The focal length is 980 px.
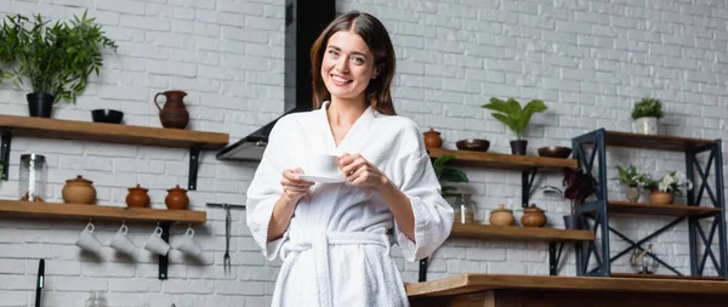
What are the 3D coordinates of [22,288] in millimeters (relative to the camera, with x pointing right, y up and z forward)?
(-1582, -624, 4562)

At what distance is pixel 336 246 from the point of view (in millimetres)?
1885

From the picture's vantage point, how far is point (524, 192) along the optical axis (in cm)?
563

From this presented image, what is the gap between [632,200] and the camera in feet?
18.9

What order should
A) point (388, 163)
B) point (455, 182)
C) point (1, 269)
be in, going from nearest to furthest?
point (388, 163) < point (1, 269) < point (455, 182)

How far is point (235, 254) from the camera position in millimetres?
4945

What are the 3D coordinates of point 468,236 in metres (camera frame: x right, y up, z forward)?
(0.57, -0.45, 5.39)

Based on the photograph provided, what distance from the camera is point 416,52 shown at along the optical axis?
554 centimetres

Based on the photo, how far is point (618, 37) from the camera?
607cm

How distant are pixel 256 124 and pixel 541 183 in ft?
5.69

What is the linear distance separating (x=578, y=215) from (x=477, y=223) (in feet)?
2.07

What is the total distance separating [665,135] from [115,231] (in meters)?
3.29

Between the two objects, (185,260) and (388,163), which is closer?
(388,163)

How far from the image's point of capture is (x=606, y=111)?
595cm

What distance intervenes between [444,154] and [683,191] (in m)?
1.76

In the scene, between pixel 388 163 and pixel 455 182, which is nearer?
pixel 388 163

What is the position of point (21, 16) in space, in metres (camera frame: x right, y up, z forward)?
(-1.64, 0.66, 4.71)

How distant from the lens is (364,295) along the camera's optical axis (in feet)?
6.00

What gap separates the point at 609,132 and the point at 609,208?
1.40ft

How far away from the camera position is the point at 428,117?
549cm

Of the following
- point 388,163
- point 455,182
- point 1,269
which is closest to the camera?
point 388,163

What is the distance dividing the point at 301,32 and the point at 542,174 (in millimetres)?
1769
